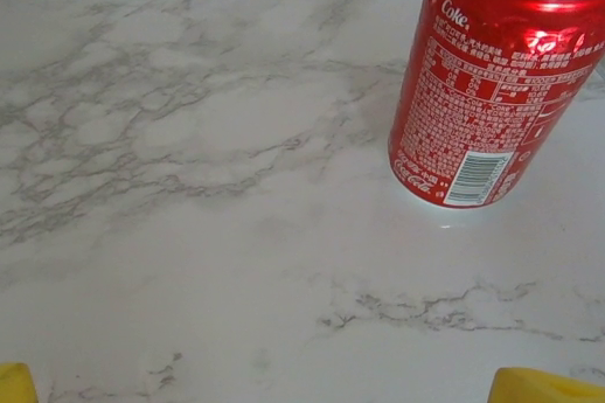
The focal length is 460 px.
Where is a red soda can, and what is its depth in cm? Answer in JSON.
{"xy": [524, 5], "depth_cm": 14.0}
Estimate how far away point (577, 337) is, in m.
0.192
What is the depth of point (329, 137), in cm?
26.3
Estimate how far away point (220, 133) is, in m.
0.269
